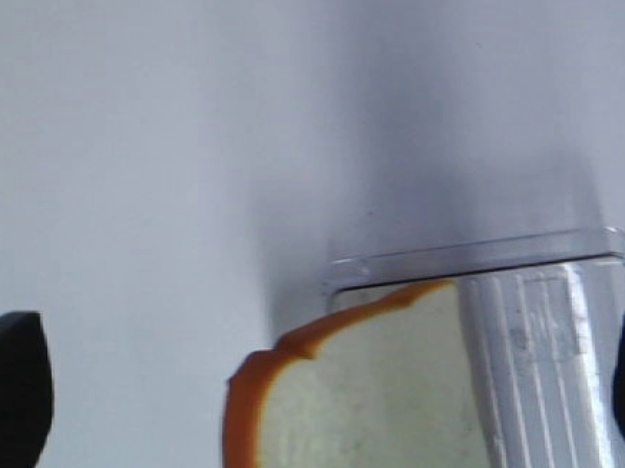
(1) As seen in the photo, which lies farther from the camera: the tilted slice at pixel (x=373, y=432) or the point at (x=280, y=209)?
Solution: the point at (x=280, y=209)
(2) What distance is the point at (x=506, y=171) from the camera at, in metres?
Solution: It's about 0.35 m away.
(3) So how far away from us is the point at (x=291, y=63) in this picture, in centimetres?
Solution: The camera is 35 cm from the point at (x=291, y=63).
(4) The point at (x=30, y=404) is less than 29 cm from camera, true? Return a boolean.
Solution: true
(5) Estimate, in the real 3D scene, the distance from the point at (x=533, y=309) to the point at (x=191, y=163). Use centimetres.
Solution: Approximately 18 cm.
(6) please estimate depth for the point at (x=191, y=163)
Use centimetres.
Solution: Roughly 35 cm from the viewpoint.
